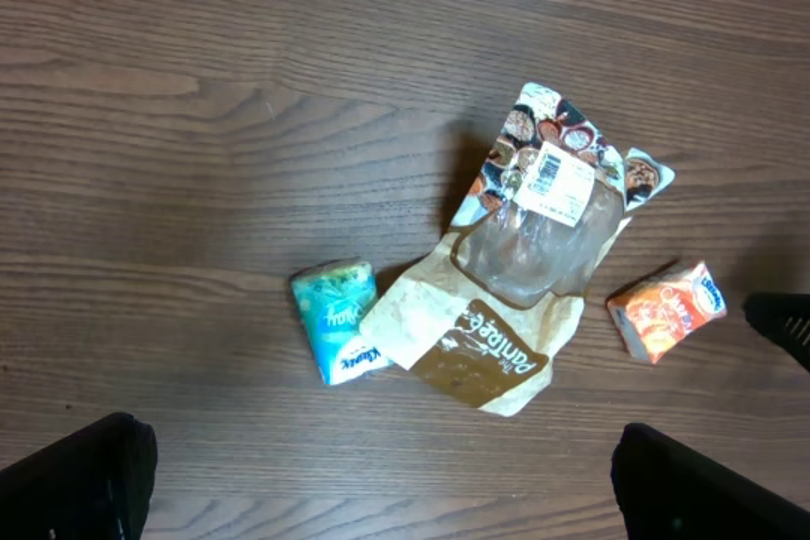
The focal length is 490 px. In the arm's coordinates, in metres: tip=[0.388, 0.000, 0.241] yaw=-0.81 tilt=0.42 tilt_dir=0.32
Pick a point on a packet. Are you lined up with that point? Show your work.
Packet: pixel (473, 320)
Spot straight below the gripper: (314, 299)
Gap right in the image ≈ 0.097 m
Gap up in the image ≈ -0.011 m
Image right, in the arm's axes = (cos(yaw), sin(yaw)) = (cos(-0.81), sin(-0.81)) = (0.689, -0.724)
Image up, in the arm's axes = (-sin(yaw), cos(yaw)) = (0.724, 0.689)
Move = gap right × image right + gap up × image up = 0.097 × (0.689, -0.724) + (-0.011) × (0.724, 0.689) = (0.059, -0.078) m
Goal = tip + move = (0.388, 0.000) + (0.059, -0.078) = (0.447, -0.078) m
Distance to move = √(0.059² + (-0.078)²) = 0.098 m
Lined up (within 0.02 m)? 0.098 ≥ 0.02, so no
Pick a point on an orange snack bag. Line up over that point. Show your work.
Orange snack bag: pixel (672, 300)
Spot straight below the gripper: (314, 299)
Gap right in the image ≈ 0.259 m
Gap up in the image ≈ -0.004 m
Image right, in the arm's axes = (cos(yaw), sin(yaw)) = (cos(-0.81), sin(-0.81)) = (0.689, -0.724)
Image up, in the arm's axes = (-sin(yaw), cos(yaw)) = (0.724, 0.689)
Move = gap right × image right + gap up × image up = 0.259 × (0.689, -0.724) + (-0.004) × (0.724, 0.689) = (0.176, -0.190) m
Goal = tip + move = (0.388, 0.000) + (0.176, -0.190) = (0.564, -0.190) m
Distance to move = √(0.176² + (-0.190)²) = 0.259 m
Lined up already (within 0.02 m)? 0.259 ≥ 0.02, so no
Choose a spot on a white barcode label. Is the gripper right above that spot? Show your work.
White barcode label: pixel (552, 194)
Spot straight below the gripper: (314, 299)
Gap right in the image ≈ 0.141 m
Gap up in the image ≈ 0.067 m
Image right, in the arm's axes = (cos(yaw), sin(yaw)) = (cos(-0.81), sin(-0.81)) = (0.689, -0.724)
Image up, in the arm's axes = (-sin(yaw), cos(yaw)) = (0.724, 0.689)
Move = gap right × image right + gap up × image up = 0.141 × (0.689, -0.724) + 0.067 × (0.724, 0.689) = (0.146, -0.056) m
Goal = tip + move = (0.388, 0.000) + (0.146, -0.056) = (0.534, -0.056) m
Distance to move = √(0.146² + (-0.056)²) = 0.156 m
Lined up (within 0.02 m)? 0.156 ≥ 0.02, so no
